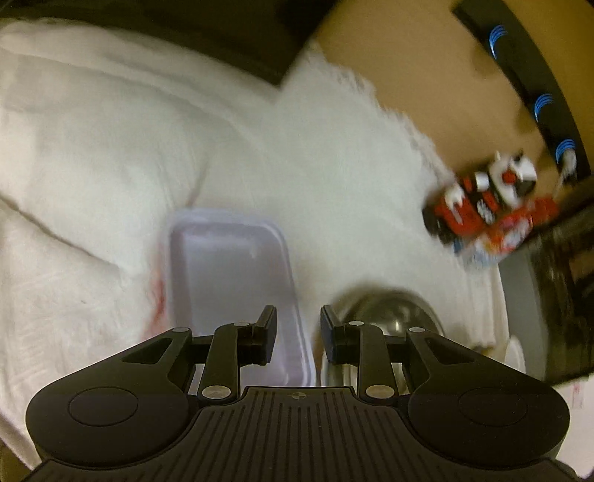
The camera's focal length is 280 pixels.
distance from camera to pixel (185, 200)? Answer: About 9.5 inches
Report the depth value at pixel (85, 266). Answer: About 7.2 inches
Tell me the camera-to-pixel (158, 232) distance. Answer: About 8.7 inches
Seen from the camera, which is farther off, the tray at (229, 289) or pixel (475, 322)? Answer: Pixel (475, 322)
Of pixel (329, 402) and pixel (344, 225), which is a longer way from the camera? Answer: Pixel (344, 225)
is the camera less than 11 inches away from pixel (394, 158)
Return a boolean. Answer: False
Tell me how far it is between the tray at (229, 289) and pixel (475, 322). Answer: About 19.1 inches
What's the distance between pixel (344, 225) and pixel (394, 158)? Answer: About 6.5 inches
